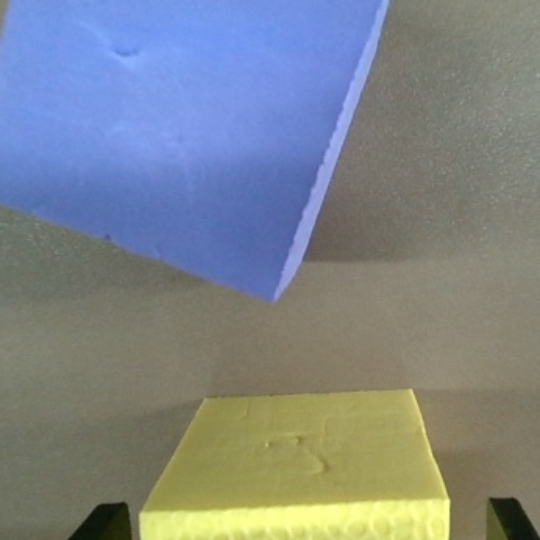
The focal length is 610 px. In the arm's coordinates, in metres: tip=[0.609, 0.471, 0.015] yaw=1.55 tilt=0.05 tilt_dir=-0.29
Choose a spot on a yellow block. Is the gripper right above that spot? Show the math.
Yellow block: pixel (295, 515)
Going straight down, the gripper lands at: (310, 511)
Gap right in the image ≈ 0.002 m
Gap up in the image ≈ 0.024 m
Image right, in the arm's axes = (cos(yaw), sin(yaw)) = (cos(1.55), sin(1.55)) = (0.021, 1.000)
Image up, in the arm's axes = (-sin(yaw), cos(yaw)) = (-1.000, 0.021)
Move = gap right × image right + gap up × image up = 0.002 × (0.021, 1.000) + 0.024 × (-1.000, 0.021) = (-0.024, 0.003) m
Goal = tip + move = (0.609, 0.471) + (-0.024, 0.003) = (0.585, 0.474) m
Distance to move = √((-0.024)² + 0.003²) = 0.024 m
Lined up (within 0.02 m)? 0.024 ≥ 0.02, so no
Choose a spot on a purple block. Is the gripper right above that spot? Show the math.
Purple block: pixel (184, 55)
Going straight down, the gripper lands at: (310, 511)
Gap right in the image ≈ -0.015 m
Gap up in the image ≈ 0.109 m
Image right, in the arm's axes = (cos(yaw), sin(yaw)) = (cos(1.55), sin(1.55)) = (0.021, 1.000)
Image up, in the arm's axes = (-sin(yaw), cos(yaw)) = (-1.000, 0.021)
Move = gap right × image right + gap up × image up = -0.015 × (0.021, 1.000) + 0.109 × (-1.000, 0.021) = (-0.109, -0.013) m
Goal = tip + move = (0.609, 0.471) + (-0.109, -0.013) = (0.500, 0.458) m
Distance to move = √((-0.109)² + (-0.013)²) = 0.110 m
Lined up (within 0.02 m)? 0.110 ≥ 0.02, so no
